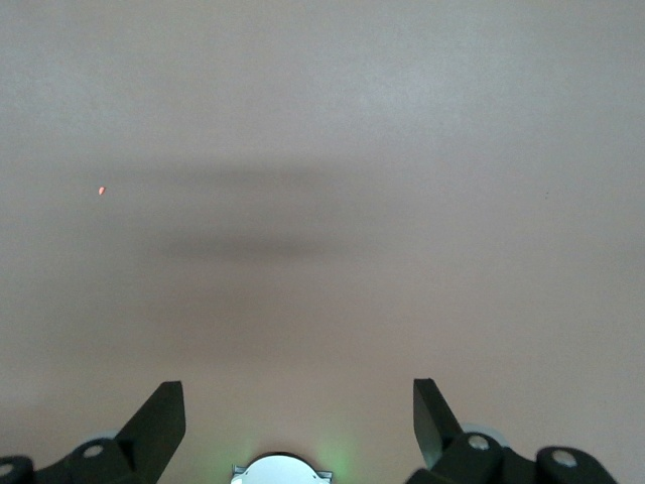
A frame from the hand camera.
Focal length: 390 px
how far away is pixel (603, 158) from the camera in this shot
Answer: about 544 millimetres
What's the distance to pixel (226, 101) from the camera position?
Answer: about 545 millimetres
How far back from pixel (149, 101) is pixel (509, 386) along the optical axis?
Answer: about 111 millimetres
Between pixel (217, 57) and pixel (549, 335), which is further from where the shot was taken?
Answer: pixel (549, 335)
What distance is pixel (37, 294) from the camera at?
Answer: about 649 millimetres
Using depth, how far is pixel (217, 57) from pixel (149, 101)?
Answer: about 116 millimetres
